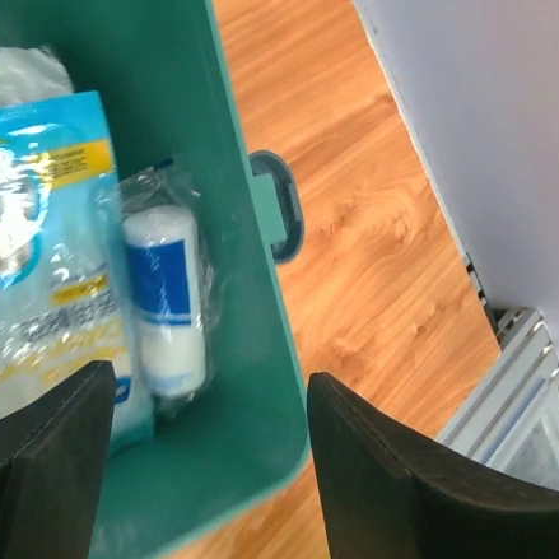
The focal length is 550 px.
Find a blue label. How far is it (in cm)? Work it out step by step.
Location: (158, 261)
Opposite edges: (155, 245), (164, 323)
Apparent span = sqrt((164 - 155)^2 + (323 - 245)^2) = 79 px
Actual span ≈ 3.4 cm
Depth = focal length * actual span / apparent span = 550 * 3.4 / 79 = 23.7 cm
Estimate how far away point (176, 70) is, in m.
0.22
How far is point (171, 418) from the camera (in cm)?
28.0
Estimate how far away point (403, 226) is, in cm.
43.4
